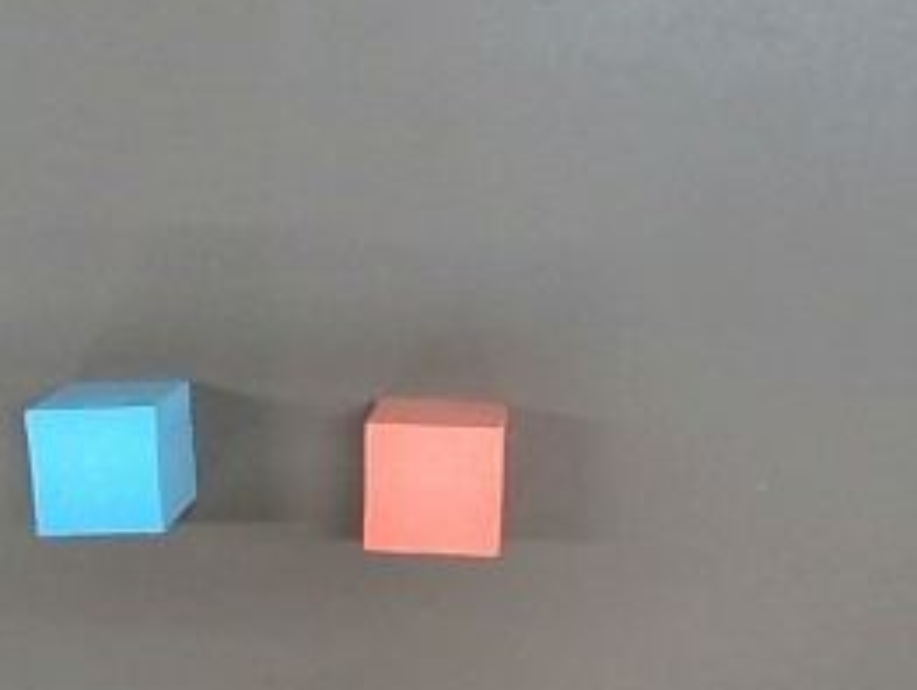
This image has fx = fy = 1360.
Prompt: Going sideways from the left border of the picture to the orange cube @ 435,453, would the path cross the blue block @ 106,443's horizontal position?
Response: yes

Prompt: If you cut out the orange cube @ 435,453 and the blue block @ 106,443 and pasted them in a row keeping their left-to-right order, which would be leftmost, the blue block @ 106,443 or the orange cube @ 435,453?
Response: the blue block

